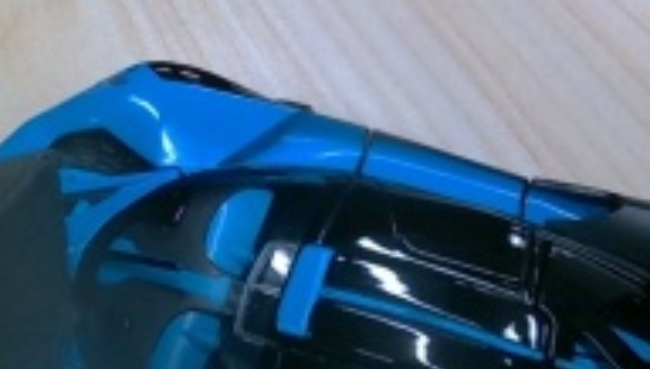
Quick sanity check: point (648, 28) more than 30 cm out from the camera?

No.

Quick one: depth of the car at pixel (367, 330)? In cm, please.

8.4 cm.

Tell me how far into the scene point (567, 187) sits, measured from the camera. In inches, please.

4.1 in.

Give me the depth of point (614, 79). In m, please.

0.144 m.

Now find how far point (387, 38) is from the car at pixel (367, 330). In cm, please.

8.0 cm.

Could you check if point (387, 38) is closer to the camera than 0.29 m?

Yes.

